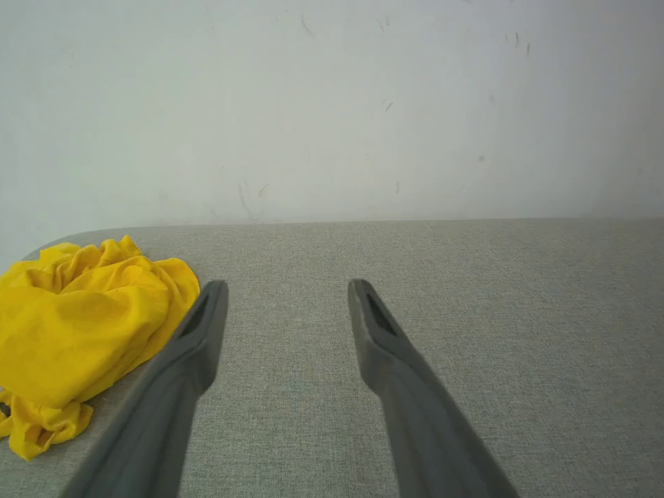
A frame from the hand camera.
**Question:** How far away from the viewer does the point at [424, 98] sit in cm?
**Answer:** The estimated depth of the point at [424, 98] from the camera is 50.5 cm.

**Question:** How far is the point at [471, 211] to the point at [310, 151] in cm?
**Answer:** Straight-line distance, the point at [471, 211] to the point at [310, 151]: 29.8 cm.

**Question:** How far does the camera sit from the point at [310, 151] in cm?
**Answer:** Measured from the camera, the point at [310, 151] is 54.4 cm away.

